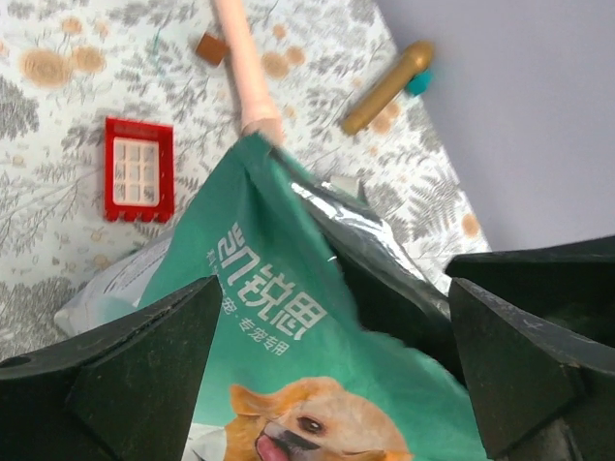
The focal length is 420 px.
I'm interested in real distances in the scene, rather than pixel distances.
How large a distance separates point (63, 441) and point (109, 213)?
1.278ft

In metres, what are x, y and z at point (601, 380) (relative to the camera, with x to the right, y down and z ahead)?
(0.046, 0.023, 0.061)

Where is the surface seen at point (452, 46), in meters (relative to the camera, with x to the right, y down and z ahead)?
(0.236, -0.297, 0.657)

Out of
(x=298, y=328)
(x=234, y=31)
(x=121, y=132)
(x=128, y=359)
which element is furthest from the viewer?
(x=234, y=31)

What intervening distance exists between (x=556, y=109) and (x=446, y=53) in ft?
0.65

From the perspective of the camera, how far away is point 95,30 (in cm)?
46.7

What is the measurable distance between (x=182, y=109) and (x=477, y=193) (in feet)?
1.64

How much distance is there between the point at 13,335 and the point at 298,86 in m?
0.43

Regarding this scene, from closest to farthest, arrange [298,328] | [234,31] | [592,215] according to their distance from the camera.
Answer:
1. [298,328]
2. [234,31]
3. [592,215]

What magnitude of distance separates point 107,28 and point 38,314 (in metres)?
0.31

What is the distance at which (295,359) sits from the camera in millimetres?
188

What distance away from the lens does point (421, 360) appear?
6.00 inches

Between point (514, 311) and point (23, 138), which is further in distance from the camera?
point (23, 138)

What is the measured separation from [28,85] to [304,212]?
41.4 cm

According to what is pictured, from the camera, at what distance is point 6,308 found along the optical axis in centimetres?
38.5

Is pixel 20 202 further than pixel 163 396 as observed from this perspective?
Yes

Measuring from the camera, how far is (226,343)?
19.8 centimetres

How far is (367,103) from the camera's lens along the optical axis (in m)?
0.61

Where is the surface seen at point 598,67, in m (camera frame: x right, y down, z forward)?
(0.386, -0.217, 0.522)

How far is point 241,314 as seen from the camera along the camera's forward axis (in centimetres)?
18.5

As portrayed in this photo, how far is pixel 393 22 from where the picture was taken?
2.287ft

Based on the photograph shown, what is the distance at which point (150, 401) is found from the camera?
0.10 metres

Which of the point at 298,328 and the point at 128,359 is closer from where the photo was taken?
the point at 128,359
